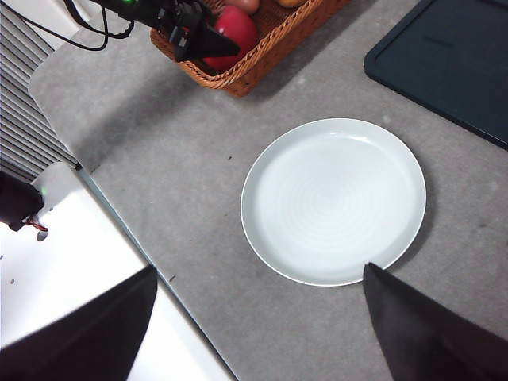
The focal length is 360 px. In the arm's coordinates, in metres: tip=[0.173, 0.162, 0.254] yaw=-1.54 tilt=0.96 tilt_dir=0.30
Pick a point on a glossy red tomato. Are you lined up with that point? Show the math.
Glossy red tomato: at (233, 23)
Spot straight below the gripper: (353, 353)
Error right in the picture: about -0.091 m
Error up in the picture: about 0.374 m
Picture right, in the arm's axes = (cos(yaw), sin(yaw)) = (cos(-1.54), sin(-1.54)) = (0.031, -1.000)
Picture up, in the arm's axes = (-sin(yaw), cos(yaw)) = (1.000, 0.031)
Move = error right * picture right + error up * picture up = -0.091 * (0.031, -1.000) + 0.374 * (1.000, 0.031) = (0.371, 0.103) m
Target = tip + move = (0.173, 0.162) + (0.371, 0.103) = (0.544, 0.265) m
Length of the move = sqrt(0.371^2 + 0.103^2) = 0.385 m
Lined up (within 0.02 m)? 0.385 >= 0.02, so no
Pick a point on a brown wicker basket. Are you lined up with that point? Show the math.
Brown wicker basket: at (282, 27)
Spot straight below the gripper: (353, 353)
Error right in the picture: about -0.028 m
Error up in the picture: about 0.344 m
Picture right, in the arm's axes = (cos(yaw), sin(yaw)) = (cos(-1.54), sin(-1.54)) = (0.031, -1.000)
Picture up, in the arm's axes = (-sin(yaw), cos(yaw)) = (1.000, 0.031)
Move = error right * picture right + error up * picture up = -0.028 * (0.031, -1.000) + 0.344 * (1.000, 0.031) = (0.343, 0.039) m
Target = tip + move = (0.173, 0.162) + (0.343, 0.039) = (0.516, 0.201) m
Length of the move = sqrt(0.343^2 + 0.039^2) = 0.345 m
Lined up (within 0.02 m)? 0.345 >= 0.02, so no
